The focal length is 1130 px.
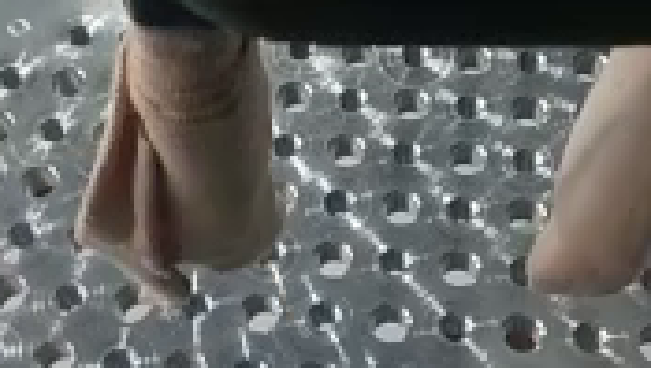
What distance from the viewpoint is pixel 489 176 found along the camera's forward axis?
0.259 meters

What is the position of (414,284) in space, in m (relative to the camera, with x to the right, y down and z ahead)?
(0.020, 0.022, 0.247)

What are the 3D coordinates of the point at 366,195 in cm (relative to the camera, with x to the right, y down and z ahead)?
(0.9, 0.3, 25.9)

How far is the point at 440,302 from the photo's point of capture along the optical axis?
0.801ft

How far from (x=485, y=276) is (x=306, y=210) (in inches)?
1.71

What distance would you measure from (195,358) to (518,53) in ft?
0.351

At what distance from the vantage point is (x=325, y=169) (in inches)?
10.35

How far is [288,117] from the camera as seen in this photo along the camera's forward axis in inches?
10.68

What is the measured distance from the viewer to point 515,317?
24.2 cm

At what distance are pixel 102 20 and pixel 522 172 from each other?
0.114m

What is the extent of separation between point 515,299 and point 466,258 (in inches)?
0.58

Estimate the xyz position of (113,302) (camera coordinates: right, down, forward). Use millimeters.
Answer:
(-46, 26, 250)

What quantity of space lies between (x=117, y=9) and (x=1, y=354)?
94 mm

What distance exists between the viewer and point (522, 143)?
0.861 feet

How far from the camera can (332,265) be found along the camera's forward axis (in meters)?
0.257

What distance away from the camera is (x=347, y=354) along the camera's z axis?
24.0cm

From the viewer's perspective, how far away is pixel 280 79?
277mm
